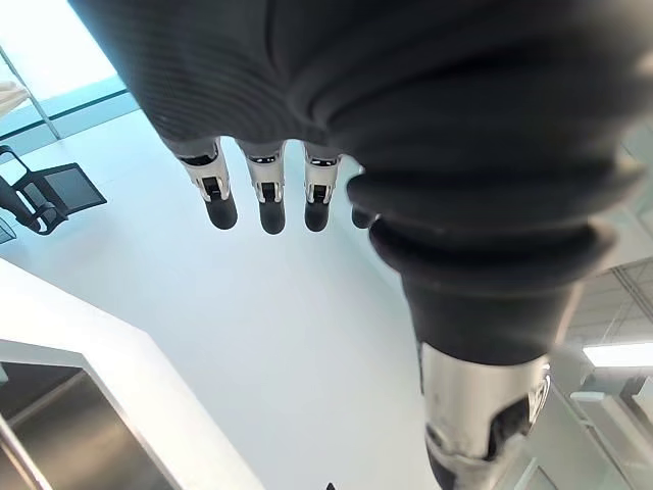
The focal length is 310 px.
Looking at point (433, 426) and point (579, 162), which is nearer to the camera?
point (579, 162)

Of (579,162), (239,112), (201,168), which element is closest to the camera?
(579,162)

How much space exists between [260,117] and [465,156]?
51 millimetres

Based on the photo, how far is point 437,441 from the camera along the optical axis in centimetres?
8.6

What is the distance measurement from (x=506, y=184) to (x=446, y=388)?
0.150 ft

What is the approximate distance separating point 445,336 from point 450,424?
0.085 feet

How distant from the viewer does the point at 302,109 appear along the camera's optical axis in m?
0.07

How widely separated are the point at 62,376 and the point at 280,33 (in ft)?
1.63

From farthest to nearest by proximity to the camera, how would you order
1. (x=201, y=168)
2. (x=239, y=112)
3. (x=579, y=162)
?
(x=201, y=168) → (x=239, y=112) → (x=579, y=162)

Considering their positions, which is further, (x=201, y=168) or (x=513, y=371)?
(x=201, y=168)

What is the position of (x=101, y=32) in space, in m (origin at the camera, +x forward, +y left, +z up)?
(0.062, 0.048, 0.045)

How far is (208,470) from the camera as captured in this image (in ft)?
2.00

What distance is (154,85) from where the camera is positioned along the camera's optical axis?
7.2 cm

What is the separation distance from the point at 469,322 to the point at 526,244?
1.8cm

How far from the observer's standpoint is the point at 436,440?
87 millimetres

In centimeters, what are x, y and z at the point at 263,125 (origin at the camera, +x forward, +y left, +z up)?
(8.0, 1.9, 3.4)

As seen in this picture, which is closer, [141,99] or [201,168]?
[141,99]

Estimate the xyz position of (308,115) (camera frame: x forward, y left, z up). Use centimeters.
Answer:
(6.7, 0.6, 3.0)

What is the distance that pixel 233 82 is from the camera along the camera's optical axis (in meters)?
0.07

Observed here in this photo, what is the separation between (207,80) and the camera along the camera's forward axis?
2.68 inches

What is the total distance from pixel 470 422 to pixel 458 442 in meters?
0.01

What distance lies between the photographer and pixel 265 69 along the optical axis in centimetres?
6.2

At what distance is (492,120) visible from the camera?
4.9 centimetres
